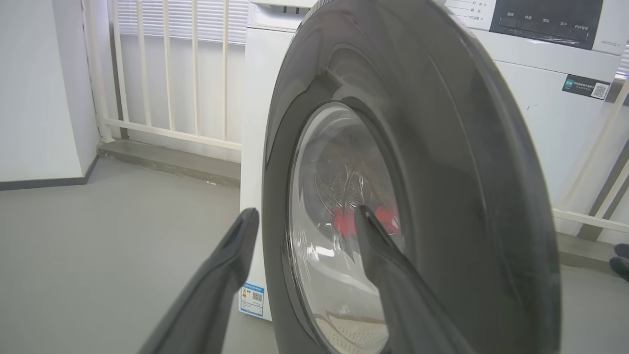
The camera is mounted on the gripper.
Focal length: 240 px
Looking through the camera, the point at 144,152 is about 1293 millimeters away.
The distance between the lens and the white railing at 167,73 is 1121 millimeters.
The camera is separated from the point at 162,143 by 1326 millimeters.
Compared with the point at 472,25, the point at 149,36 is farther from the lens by 732 millimeters.
